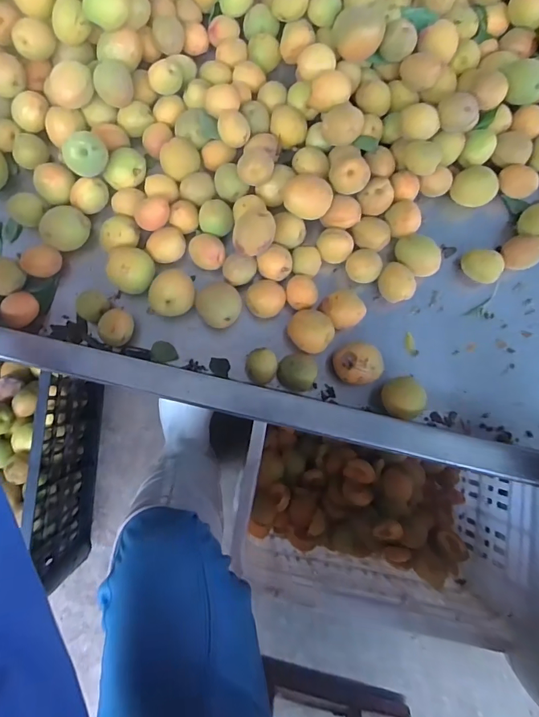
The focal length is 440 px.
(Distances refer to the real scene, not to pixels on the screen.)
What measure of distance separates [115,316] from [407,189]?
12.27 inches

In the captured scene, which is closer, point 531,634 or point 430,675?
point 531,634

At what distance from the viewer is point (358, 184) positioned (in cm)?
41.6

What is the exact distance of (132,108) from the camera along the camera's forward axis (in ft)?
1.39

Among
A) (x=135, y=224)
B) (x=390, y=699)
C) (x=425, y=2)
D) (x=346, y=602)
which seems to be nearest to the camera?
(x=135, y=224)

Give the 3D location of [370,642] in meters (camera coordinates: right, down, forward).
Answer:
(0.160, 0.469, 0.837)

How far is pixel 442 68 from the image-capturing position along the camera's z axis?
0.43m

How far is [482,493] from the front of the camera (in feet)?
2.24

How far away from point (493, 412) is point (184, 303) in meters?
0.31

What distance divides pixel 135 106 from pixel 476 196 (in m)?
0.36

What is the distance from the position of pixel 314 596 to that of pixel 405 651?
39.0 cm

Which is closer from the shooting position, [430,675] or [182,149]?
[182,149]

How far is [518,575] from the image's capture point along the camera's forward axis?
594 millimetres

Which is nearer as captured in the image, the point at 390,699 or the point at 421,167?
the point at 421,167

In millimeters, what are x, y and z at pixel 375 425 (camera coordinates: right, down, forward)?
(89, 54, 408)

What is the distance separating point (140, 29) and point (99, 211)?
0.20 metres

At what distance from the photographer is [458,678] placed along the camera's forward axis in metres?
0.83

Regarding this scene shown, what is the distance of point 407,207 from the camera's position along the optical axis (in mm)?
433

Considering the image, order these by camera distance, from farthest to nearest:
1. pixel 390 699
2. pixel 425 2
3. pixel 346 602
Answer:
pixel 390 699 → pixel 346 602 → pixel 425 2

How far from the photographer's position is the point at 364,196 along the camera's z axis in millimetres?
435

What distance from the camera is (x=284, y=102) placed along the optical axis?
447 millimetres

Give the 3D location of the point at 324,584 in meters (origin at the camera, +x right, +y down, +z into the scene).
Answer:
(0.061, 0.270, 0.591)

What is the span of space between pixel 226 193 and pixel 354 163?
12.7 centimetres
